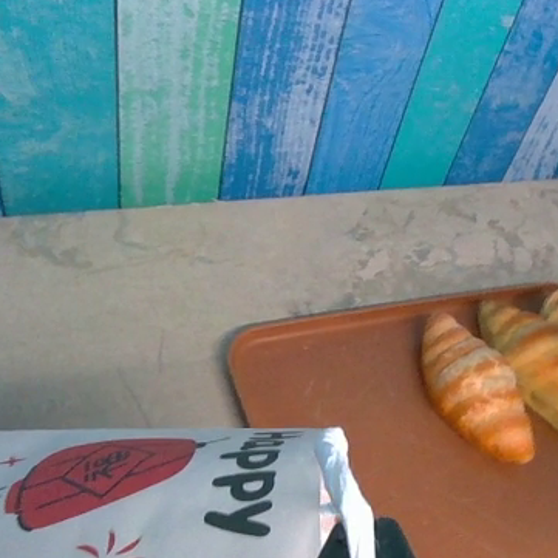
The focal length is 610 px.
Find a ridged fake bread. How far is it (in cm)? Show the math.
Location: (470, 381)
Opposite edges: (423, 338), (534, 450)
Size in pixels = sqrt((534 - 423)^2 + (450 - 338)^2) = 158 px
Real size: about 12.5 cm
Distance = focal length * real size / size in pixels = 610 * 12.5 / 158 = 48.3 cm
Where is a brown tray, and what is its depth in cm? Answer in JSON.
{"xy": [507, 538], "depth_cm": 43.1}
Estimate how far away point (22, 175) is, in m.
0.49
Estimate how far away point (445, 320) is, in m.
0.51
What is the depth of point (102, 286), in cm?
47.4
